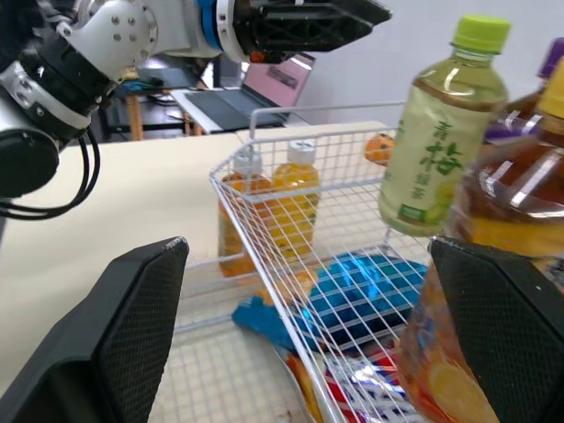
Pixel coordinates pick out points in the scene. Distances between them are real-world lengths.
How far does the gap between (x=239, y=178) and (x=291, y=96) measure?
2.787 ft

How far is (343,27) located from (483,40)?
9.6cm

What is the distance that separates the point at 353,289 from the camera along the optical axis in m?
0.313

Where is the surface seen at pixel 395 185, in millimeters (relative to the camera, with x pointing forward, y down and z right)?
(304, -22, 96)

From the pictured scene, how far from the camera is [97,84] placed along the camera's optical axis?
28.5 cm

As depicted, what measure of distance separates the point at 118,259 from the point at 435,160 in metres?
0.252

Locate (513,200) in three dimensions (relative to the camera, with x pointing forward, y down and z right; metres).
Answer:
(0.131, -0.004, 0.086)

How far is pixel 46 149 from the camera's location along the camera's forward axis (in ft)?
0.906

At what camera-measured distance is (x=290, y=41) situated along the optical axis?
0.281 meters

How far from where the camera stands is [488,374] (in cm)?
7.7

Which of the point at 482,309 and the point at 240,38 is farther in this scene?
the point at 240,38

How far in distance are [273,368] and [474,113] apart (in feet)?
0.962

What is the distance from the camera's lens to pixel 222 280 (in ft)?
1.460

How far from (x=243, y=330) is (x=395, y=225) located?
203 millimetres

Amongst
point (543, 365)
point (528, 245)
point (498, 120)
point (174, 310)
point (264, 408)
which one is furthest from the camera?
point (264, 408)

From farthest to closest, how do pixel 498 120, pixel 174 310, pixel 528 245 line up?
pixel 498 120
pixel 528 245
pixel 174 310

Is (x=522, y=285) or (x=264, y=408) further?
(x=264, y=408)

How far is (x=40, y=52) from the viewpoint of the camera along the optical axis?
0.268 m

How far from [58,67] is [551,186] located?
0.316 m

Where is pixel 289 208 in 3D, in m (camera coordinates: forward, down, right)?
(0.391, -0.003, 0.008)

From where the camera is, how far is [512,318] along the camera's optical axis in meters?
0.068

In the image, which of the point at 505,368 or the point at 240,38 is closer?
the point at 505,368

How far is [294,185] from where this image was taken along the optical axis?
0.377 meters
